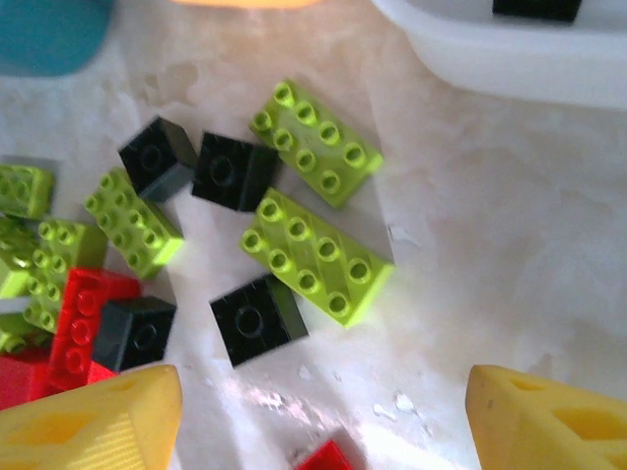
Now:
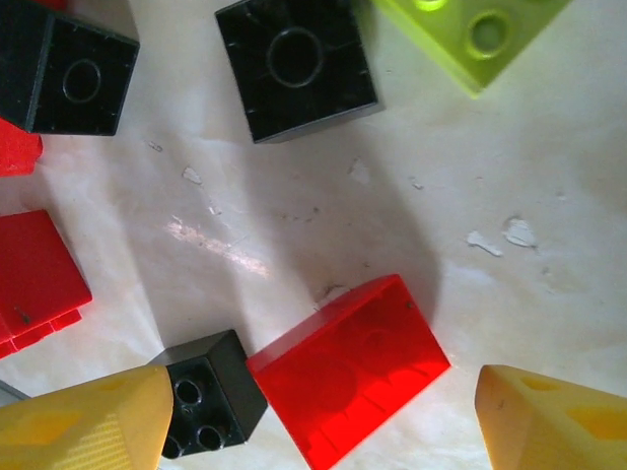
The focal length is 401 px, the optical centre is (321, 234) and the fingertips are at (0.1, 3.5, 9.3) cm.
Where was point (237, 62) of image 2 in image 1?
[221, 325]
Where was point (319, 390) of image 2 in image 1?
out of view
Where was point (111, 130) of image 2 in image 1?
[161, 358]
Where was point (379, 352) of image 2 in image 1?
out of view
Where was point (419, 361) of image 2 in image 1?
out of view
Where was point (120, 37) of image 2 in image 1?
[166, 307]
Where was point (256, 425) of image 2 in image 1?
out of view
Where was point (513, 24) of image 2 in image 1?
[347, 299]
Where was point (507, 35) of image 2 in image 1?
[346, 304]
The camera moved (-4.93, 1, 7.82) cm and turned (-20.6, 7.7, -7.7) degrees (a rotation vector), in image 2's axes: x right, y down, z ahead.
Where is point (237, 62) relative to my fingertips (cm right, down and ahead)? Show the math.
Match in image 1: (221, 325)
Lens distortion: small
Corrected for the turn = (221, 325) rotated by (20.6, -7.7, 7.7) degrees = (160, 161)
Disparity in y = 161 - 62 = 99 px
Pixels from centre = 161 - 234 = -73 px
Depth = (focal length · move down - pixels from centre · move ahead) / disparity = (401 · 1 - (-73) · 7.82) / 99 = (401 - (-570.86)) / 99 = 971.86 / 99 = 9.8 cm
Right of the camera = (x - centre x) · depth / focal length = (237 - 321) · 9.8 / 401 = -2.1 cm
Down from the camera = (y - centre y) · depth / focal length = (62 - 234) · 9.8 / 401 = -4.2 cm
From the fingertips = (right, down, depth) - fingertips = (-2.1, -4.2, 9.8) - (0.1, 3.5, 9.3) = (-2.2, -7.7, 0.5) cm
If I closed now, would that point be between the fingertips? no
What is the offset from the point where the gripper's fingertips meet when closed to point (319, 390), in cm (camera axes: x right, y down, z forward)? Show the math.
Match in image 1: out of view, so can't triangulate
Estimated depth ≈ 10.5 cm
Right of the camera = (x - centre x) · depth / focal length = (319 - 321) · 10.5 / 401 = -0.1 cm
Down from the camera = (y - centre y) · depth / focal length = (390 - 234) · 10.5 / 401 = 4.1 cm
From the fingertips = (right, down, depth) - fingertips = (-0.1, 4.1, 10.5) - (0.1, 3.5, 9.3) = (-0.2, 0.6, 1.2) cm
If I closed now, would that point be between the fingertips? maybe
